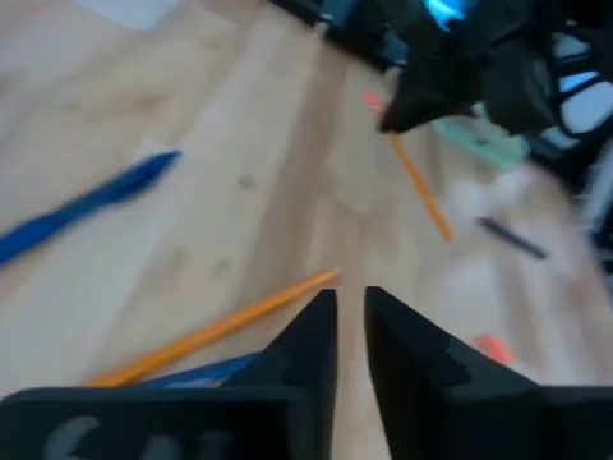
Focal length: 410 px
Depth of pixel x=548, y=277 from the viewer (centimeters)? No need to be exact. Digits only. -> 42
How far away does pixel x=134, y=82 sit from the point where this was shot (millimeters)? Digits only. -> 301
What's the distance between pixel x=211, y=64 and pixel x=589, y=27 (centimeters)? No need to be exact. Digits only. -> 28
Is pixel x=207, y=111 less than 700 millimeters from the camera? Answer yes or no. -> Yes
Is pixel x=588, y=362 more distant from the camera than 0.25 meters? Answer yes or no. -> Yes
